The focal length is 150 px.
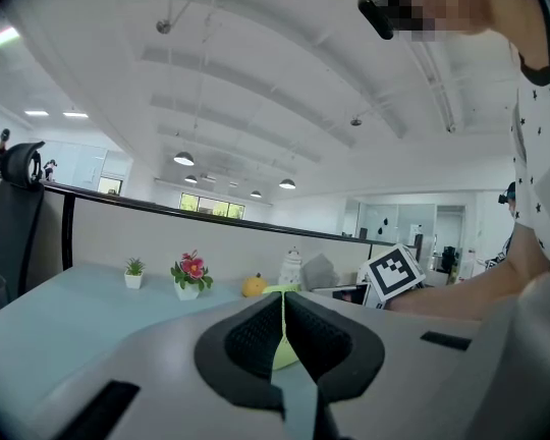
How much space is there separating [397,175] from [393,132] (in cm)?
116.9

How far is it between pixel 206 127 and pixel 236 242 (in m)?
4.591

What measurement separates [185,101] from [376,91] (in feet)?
13.926

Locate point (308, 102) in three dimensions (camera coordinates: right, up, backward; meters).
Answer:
(0.718, 2.610, -2.856)

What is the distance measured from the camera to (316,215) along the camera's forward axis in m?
5.050

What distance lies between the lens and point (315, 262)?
0.294 meters

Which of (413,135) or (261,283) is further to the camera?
(413,135)

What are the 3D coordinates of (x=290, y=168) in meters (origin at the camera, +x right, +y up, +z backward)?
(0.610, 2.010, -5.784)

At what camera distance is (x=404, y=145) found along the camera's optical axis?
9.598 ft

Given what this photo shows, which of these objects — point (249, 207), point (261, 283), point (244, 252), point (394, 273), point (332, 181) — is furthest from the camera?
point (249, 207)

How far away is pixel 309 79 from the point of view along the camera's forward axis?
222.8 cm

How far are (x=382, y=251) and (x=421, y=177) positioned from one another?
3356mm

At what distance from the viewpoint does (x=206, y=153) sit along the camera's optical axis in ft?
16.436

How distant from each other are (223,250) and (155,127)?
17.220 feet

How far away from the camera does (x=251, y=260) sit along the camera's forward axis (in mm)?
670

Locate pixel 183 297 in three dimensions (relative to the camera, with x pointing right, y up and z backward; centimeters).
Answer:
(-26.7, -22.8, -38.7)

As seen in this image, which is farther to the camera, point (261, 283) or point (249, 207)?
point (249, 207)

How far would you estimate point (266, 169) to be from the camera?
5.832 meters

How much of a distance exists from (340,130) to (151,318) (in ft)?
15.251

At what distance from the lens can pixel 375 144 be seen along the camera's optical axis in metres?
3.494

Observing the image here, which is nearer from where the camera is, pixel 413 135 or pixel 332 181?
pixel 413 135

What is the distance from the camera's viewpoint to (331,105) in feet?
9.050

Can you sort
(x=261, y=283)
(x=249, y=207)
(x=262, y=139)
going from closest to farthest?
(x=261, y=283), (x=262, y=139), (x=249, y=207)
